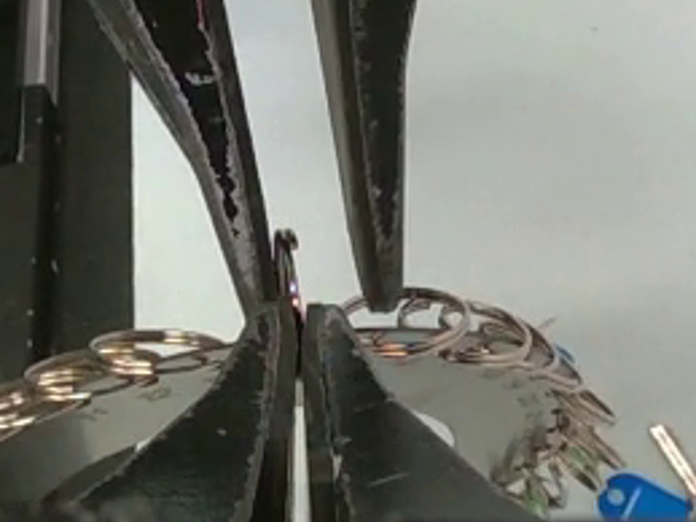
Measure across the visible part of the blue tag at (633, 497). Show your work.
Real size ~ 2.9 cm
Endpoints: (597, 497), (681, 497)
Size in the image = 681 - 597 = 84 px
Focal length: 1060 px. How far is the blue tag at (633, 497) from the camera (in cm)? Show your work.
Distance from the camera = focal length * real size / size in the image = 1060 * 2.9 / 84 = 36.6 cm
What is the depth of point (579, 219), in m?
0.43
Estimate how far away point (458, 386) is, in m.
0.18
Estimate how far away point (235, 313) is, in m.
0.43
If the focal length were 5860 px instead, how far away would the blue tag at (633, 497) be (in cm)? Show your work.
Distance from the camera = focal length * real size / size in the image = 5860 * 2.9 / 84 = 202.3 cm
